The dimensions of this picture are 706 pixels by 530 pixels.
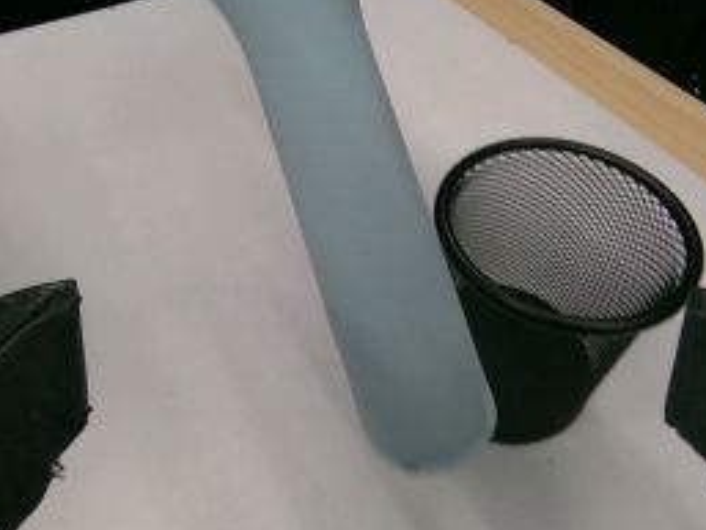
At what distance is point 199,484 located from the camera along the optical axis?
246 mm

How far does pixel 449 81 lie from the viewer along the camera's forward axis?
42.7 cm

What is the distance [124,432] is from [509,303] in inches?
6.86

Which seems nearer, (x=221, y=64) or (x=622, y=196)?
(x=622, y=196)

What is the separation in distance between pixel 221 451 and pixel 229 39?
0.32 m

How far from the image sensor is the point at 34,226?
0.33 m

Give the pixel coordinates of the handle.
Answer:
(353, 201)

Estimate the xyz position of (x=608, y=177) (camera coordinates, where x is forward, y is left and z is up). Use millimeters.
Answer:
(237, -98, 34)

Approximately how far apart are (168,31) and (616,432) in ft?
1.34

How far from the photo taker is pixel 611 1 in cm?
127.7

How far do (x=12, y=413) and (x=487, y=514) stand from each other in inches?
8.61

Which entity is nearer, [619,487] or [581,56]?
[619,487]

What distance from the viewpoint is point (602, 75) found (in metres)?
0.46

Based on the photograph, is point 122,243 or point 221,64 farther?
point 221,64

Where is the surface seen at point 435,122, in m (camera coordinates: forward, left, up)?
(0.397, -0.054, 0.094)

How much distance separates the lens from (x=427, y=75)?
0.43 m

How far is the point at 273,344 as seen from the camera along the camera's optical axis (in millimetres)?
289

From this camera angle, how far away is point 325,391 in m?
0.28

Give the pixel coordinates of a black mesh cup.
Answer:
(564, 243)
